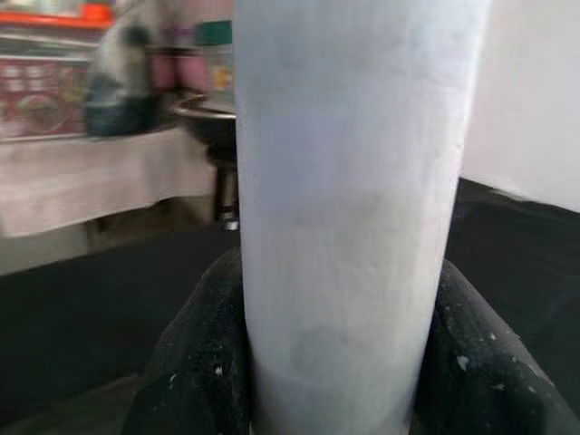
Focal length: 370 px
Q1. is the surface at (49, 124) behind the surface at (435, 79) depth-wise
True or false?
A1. True

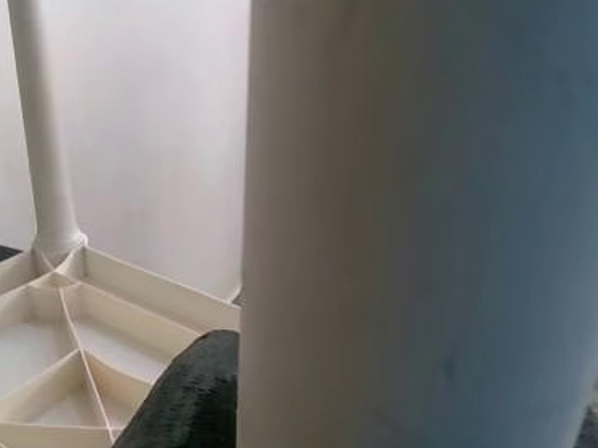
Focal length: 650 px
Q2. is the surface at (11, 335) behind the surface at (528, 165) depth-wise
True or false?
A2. True

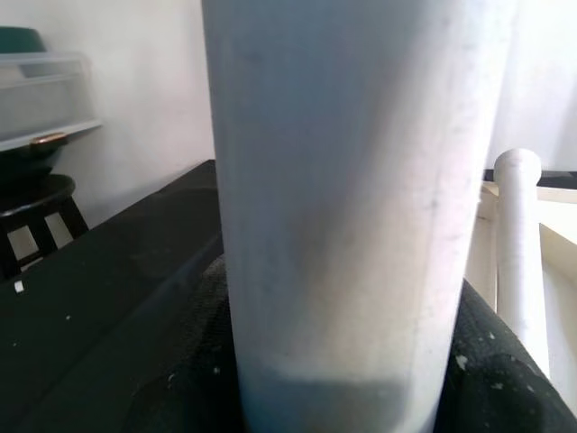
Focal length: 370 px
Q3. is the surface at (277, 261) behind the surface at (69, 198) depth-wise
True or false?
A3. False

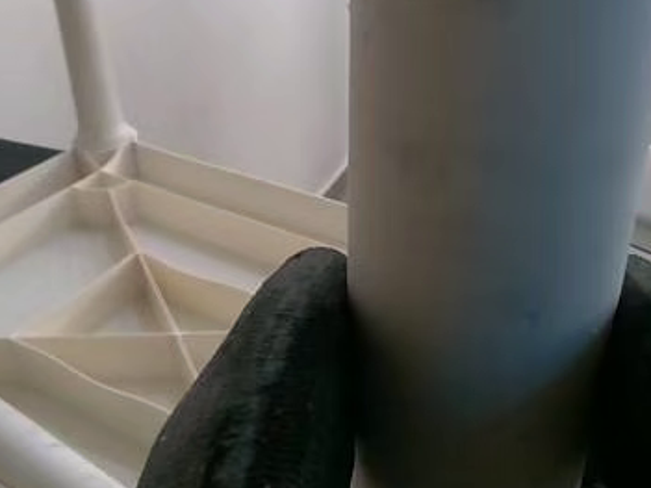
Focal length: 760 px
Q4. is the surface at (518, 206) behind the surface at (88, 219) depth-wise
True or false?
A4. False

